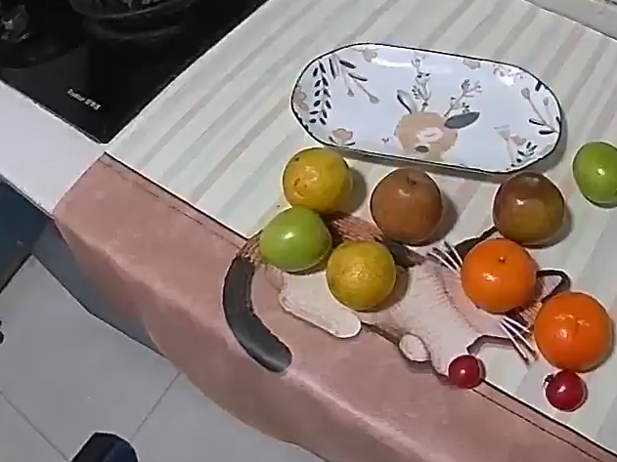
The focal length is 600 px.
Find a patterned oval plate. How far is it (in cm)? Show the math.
Position in the image: (396, 103)
Opposite edges: (294, 87), (562, 128)
Size in pixels = sqrt((562 - 294)^2 + (128 - 87)^2) = 271 px
Real size: about 28.0 cm
Depth = focal length * real size / size in pixels = 600 * 28.0 / 271 = 62.0 cm
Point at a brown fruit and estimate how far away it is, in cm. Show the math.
Position in the image: (407, 200)
Opposite edges: (406, 168), (406, 243)
Size in pixels = 243 - 168 = 75 px
Real size: about 6.4 cm
Depth = focal length * real size / size in pixels = 600 * 6.4 / 75 = 51.2 cm
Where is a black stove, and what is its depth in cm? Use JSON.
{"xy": [11, 20], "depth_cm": 69.4}
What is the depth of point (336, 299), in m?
0.49
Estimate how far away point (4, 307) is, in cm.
137.7
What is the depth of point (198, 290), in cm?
52.5
